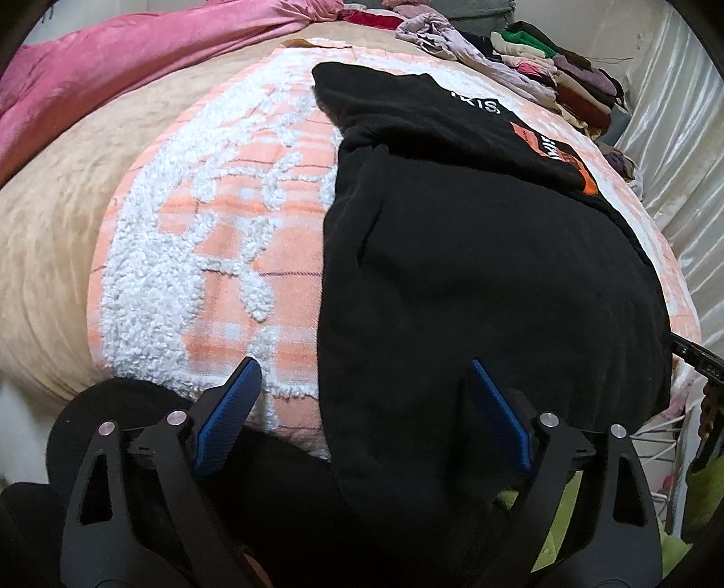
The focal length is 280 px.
How much distance separates the camera from the black sweatshirt @ <475, 271>?
1. 2.4 inches
2. 1.1 inches
3. 5.2 inches
3.
So how far away from us is the point at <288, 128> in this picture?
1. 14.2 inches
2. 7.2 inches
2.
Along the viewing direction, how far away is the point at <271, 387>?
1. 4.4 inches
2. 8.8 inches
1.
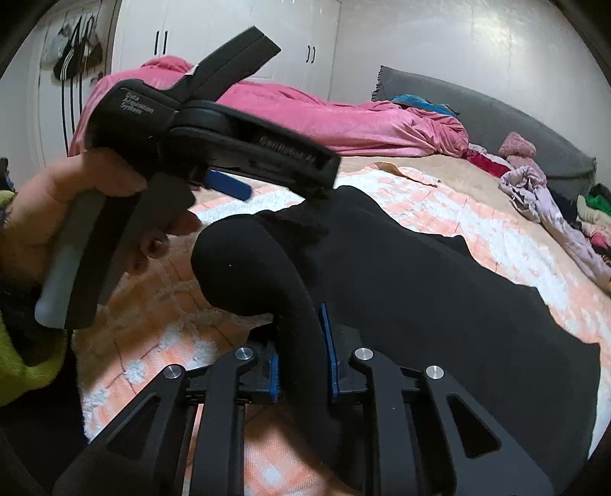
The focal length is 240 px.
How much distance separates the camera from the black garment @ <401, 275>?
1. 24.7 inches
2. 6.4 inches
3. 48.5 inches
4. 12.6 inches
2.
So how far away from us is the point at <469, 336> in this picture?
1. 20.2 inches
2. 5.0 inches
3. 10.1 inches
2.
Along the viewing direction, how far away is the point at <322, 405>?
1. 1.9 inches
2. 3.2 inches
2.
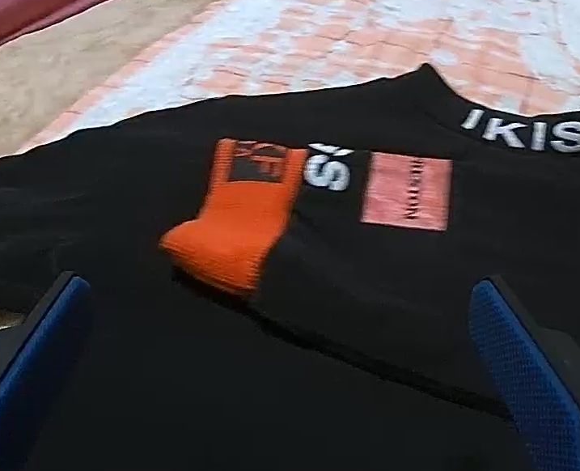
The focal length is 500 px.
How much distance separates the camera from the bed @ <141, 36>?
1. 16.7 inches
2. 24.9 inches
1.
So how far away from us is the point at <436, 188> in this picture?
1. 9.6 inches
2. 18.6 inches
3. 5.0 inches
1.
Along the viewing direction, how far away is the peach-and-white blanket @ <568, 18>?
1. 7.8 inches
2. 14.2 inches
3. 4.3 inches
2.
